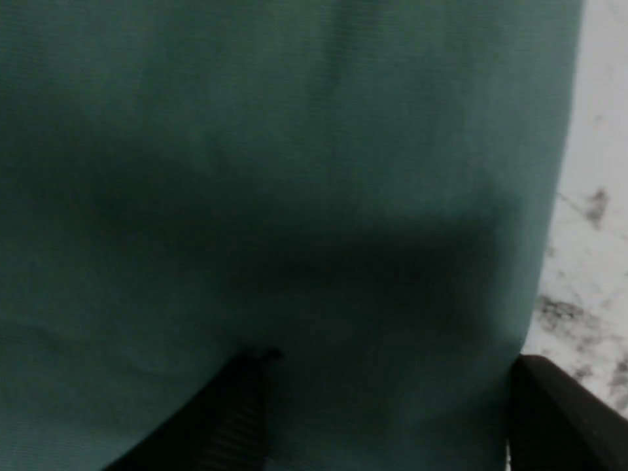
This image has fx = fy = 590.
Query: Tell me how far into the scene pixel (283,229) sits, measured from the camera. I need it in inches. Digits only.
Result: 4.6
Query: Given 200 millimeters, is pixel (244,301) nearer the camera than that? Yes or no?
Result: yes
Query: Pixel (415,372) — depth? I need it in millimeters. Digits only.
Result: 119
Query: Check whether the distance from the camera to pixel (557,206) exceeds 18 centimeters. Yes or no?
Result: no
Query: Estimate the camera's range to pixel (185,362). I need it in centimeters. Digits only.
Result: 12.7
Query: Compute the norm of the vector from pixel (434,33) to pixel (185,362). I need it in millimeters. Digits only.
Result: 82
